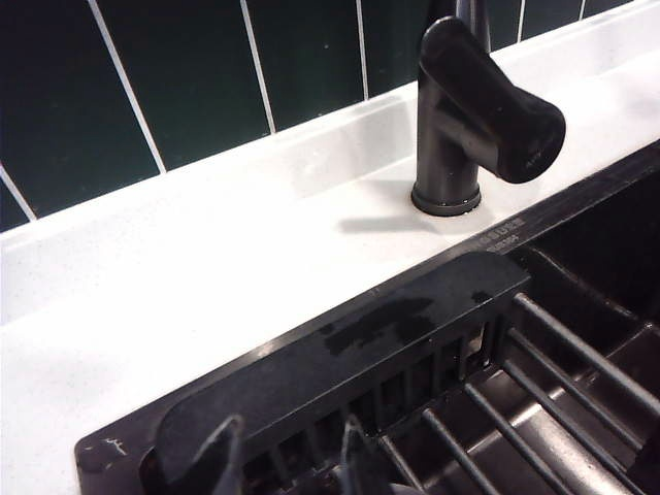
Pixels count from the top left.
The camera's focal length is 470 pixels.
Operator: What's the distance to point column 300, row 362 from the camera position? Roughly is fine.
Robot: Roughly 24 cm from the viewpoint.
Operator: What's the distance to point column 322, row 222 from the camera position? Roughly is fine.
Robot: Roughly 34 cm from the viewpoint.
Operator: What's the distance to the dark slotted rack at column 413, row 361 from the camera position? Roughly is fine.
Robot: Roughly 25 cm from the viewpoint.
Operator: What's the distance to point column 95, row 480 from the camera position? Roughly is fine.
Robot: Roughly 20 cm from the viewpoint.
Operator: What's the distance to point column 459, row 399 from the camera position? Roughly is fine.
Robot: Roughly 30 cm from the viewpoint.
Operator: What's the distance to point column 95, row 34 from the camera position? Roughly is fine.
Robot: Roughly 24 cm from the viewpoint.
